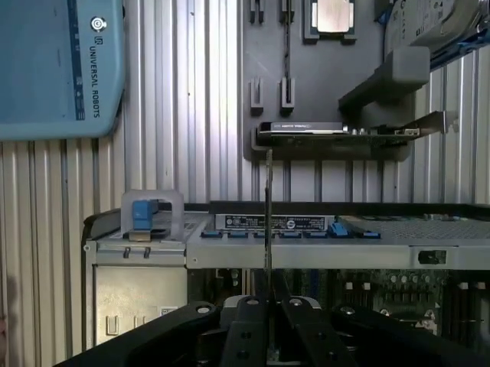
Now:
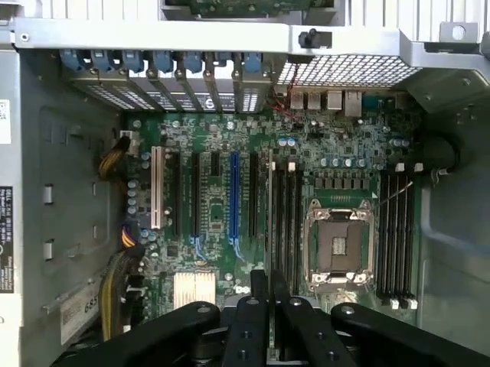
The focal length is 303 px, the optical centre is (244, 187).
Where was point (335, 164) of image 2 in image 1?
[404, 281]
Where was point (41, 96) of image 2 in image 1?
[192, 287]
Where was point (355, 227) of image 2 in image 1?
hidden
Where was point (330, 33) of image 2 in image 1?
[444, 251]
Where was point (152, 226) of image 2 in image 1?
hidden
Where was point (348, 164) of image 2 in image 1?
[415, 281]
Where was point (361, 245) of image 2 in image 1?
hidden
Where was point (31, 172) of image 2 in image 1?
hidden
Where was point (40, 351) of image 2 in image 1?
out of view
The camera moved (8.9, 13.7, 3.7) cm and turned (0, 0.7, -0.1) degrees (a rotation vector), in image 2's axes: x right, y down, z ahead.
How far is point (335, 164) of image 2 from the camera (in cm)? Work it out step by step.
Same point in image 1: (404, 281)
Lens distortion: small
Without the rotation = (404, 281) rotated by (0, -0.7, 0.1) degrees = (399, 281)
Disparity in y = 281 − 164 = 117 px
Pixels from centre = 281 − 187 = 94 px
Depth = (focal length × move down − pixels from centre × move ahead) / disparity = (303 × 13.7 − 94 × 3.7) / 117 = (4151.1 − 347.8) / 117 = 3803.3 / 117 = 32.5 cm
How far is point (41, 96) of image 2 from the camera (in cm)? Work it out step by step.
Same point in image 1: (192, 287)
Lens distortion: small
Without the rotation = (192, 287) rotated by (0, -0.7, 0.1) degrees = (188, 287)
Disparity in y = 287 − 96 = 191 px
Pixels from centre = 287 − 187 = 100 px
Depth = (focal length × move down − pixels from centre × move ahead) / disparity = (303 × 13.7 − 100 × 3.7) / 191 = (4151.1 − 370) / 191 = 3781.1 / 191 = 19.8 cm
